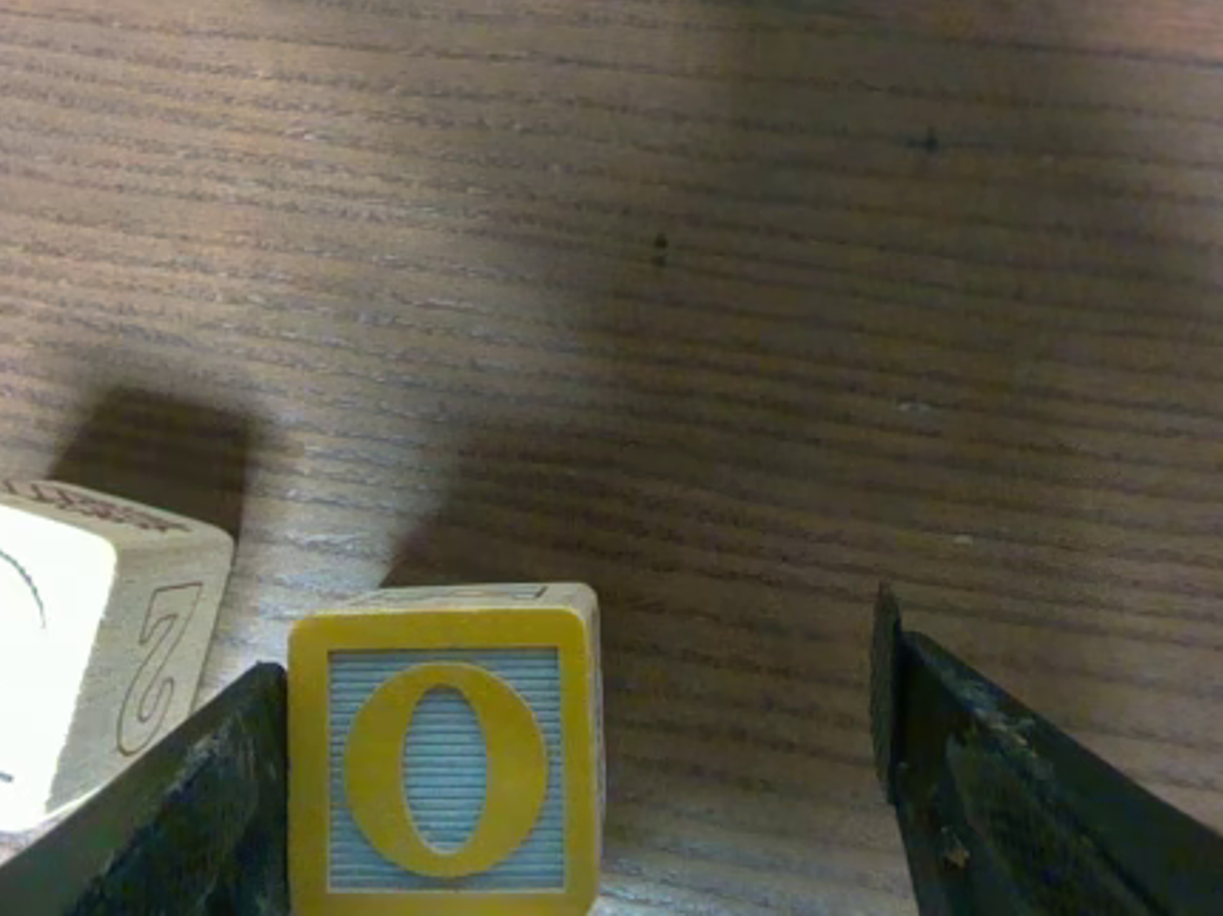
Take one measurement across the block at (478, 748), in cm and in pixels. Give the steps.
True span: about 3.0 cm
Opposite edges: (292, 750), (602, 747)
Span in the image = sqrt((602 - 292)^2 + (750 - 747)^2) = 310 px
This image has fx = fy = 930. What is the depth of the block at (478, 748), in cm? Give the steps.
Distance = focal length * true span / span in the image = 930 * 3.0 / 310 = 9.0 cm
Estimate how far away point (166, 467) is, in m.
0.12
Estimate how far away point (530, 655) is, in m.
0.09
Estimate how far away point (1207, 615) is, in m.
0.11
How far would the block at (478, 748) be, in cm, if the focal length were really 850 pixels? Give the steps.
Distance = focal length * true span / span in the image = 850 * 3.0 / 310 = 8.2 cm
